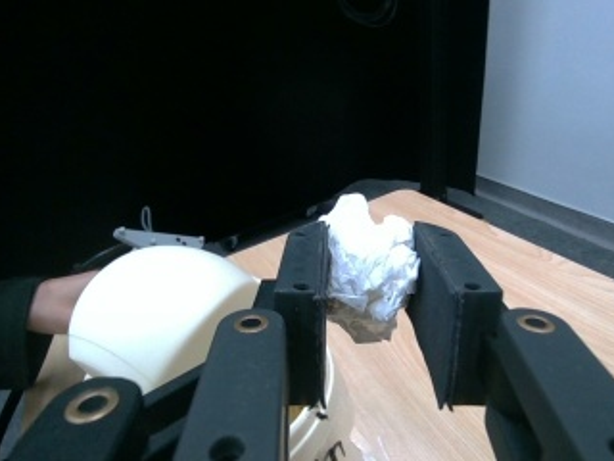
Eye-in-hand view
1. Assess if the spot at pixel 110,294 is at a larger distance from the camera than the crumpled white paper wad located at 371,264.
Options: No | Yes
Yes
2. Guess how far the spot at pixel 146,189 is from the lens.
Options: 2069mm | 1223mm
1223mm
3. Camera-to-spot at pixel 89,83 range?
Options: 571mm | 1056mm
1056mm
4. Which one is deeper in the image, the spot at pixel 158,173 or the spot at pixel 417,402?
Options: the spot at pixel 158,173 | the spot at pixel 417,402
the spot at pixel 158,173
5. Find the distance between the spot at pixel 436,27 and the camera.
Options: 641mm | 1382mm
1382mm
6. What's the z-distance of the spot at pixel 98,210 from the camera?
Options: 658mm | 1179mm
1179mm
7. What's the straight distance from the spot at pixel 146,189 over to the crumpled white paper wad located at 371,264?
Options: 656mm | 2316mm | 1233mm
1233mm
